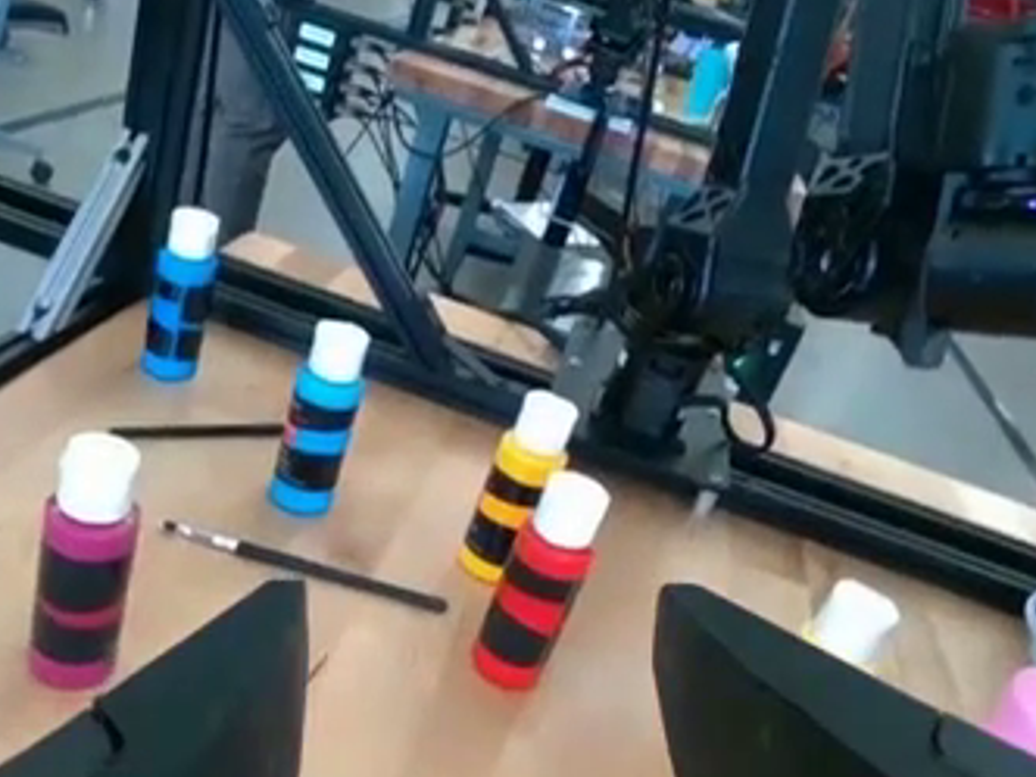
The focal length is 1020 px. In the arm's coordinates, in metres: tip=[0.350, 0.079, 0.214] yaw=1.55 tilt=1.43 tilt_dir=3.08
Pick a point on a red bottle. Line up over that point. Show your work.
Red bottle: pixel (544, 575)
Spot straight below the gripper: below the image
Error right in the image ≈ 0.095 m
Error up in the image ≈ 0.264 m
Image right, in the arm's axes = (cos(yaw), sin(yaw)) = (cos(1.55), sin(1.55)) = (0.021, 1.000)
Image up, in the arm's axes = (-sin(yaw), cos(yaw)) = (-1.000, 0.021)
Move = error right · image right + error up · image up = 0.095 · (0.021, 1.000) + 0.264 · (-1.000, 0.021) = (-0.262, 0.101) m
Target = tip + move = (0.350, 0.079) + (-0.262, 0.101) = (0.088, 0.180) m
Length of the move = √((-0.262)² + 0.101²) = 0.281 m
Lined up already (within 0.02 m)? 0.281 ≥ 0.02, so no
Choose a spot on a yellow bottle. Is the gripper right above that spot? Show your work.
Yellow bottle: pixel (522, 447)
Spot straight below the gripper: below the image
Error right in the image ≈ 0.088 m
Error up in the image ≈ 0.343 m
Image right, in the arm's axes = (cos(yaw), sin(yaw)) = (cos(1.55), sin(1.55)) = (0.021, 1.000)
Image up, in the arm's axes = (-sin(yaw), cos(yaw)) = (-1.000, 0.021)
Move = error right · image right + error up · image up = 0.088 · (0.021, 1.000) + 0.343 · (-1.000, 0.021) = (-0.341, 0.095) m
Target = tip + move = (0.350, 0.079) + (-0.341, 0.095) = (0.009, 0.174) m
Length of the move = √((-0.341)² + 0.095²) = 0.354 m
Lined up (within 0.02 m)? 0.354 ≥ 0.02, so no
